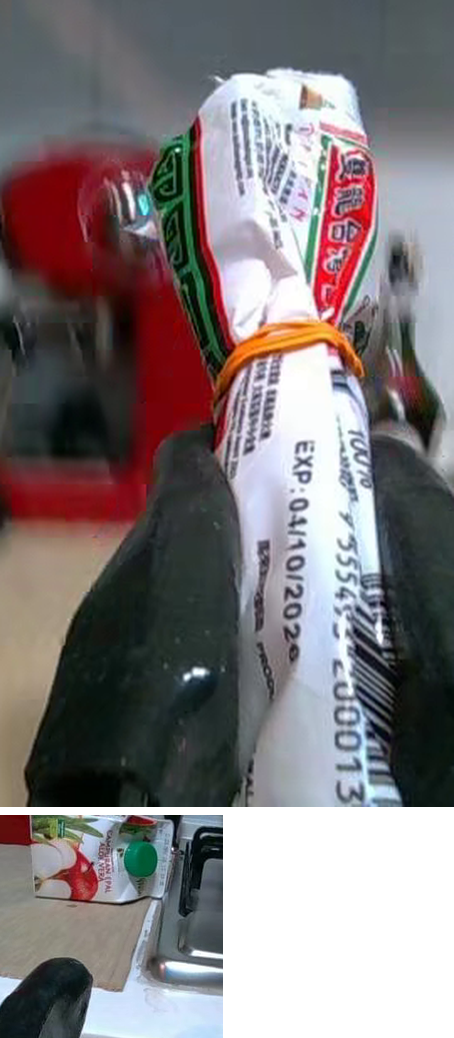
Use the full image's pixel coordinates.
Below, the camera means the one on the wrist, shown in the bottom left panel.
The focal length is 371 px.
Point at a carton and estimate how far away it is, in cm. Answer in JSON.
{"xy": [92, 853], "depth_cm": 28.3}
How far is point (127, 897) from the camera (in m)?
0.303
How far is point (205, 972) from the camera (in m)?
0.194
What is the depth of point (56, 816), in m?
0.276
